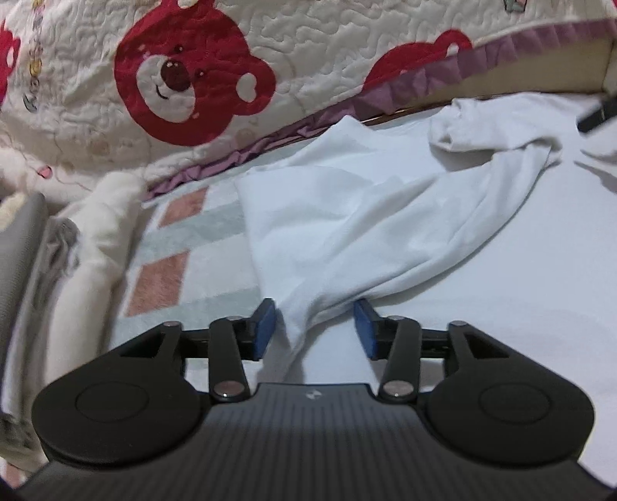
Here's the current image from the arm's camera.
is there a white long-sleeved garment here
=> yes
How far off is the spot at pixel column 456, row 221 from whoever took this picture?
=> 174 millimeters
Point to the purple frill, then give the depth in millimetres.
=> column 270, row 143, 399 millimeters
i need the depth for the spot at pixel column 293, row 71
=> 334 millimeters
